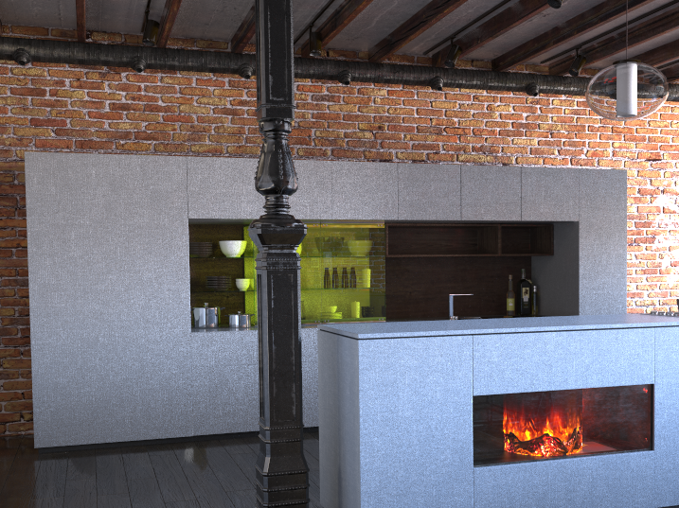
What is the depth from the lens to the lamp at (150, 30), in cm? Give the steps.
Edges: (148, 11), (144, 44)
Real span across the view ~ 21.2 cm
Span in the image = sqrt((148 - 144)**2 + (44 - 11)**2) = 33 px
Focal length ~ 840 px
Distance = focal length * real span / span in the image = 840 * 21.2 / 33 = 539.6 cm
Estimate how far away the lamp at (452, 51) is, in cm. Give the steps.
Edges: (456, 43), (447, 68)
Real span across the view ~ 18.5 cm
Span in the image = sqrt((456 - 447)**2 + (68 - 43)**2) = 27 px
Distance = focal length * real span / span in the image = 840 * 18.5 / 27 = 575.6 cm
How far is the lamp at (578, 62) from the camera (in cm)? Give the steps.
Edges: (577, 48), (573, 76)
Real span across the view ~ 21.1 cm
Span in the image = sqrt((577 - 573)**2 + (76 - 48)**2) = 28 px
Distance = focal length * real span / span in the image = 840 * 21.1 / 28 = 633.0 cm
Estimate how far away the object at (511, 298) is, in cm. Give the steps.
Edges: (510, 275), (510, 316)
Real span across the view ~ 33.2 cm
Span in the image = 316 - 275 = 41 px
Distance = focal length * real span / span in the image = 840 * 33.2 / 41 = 680.2 cm
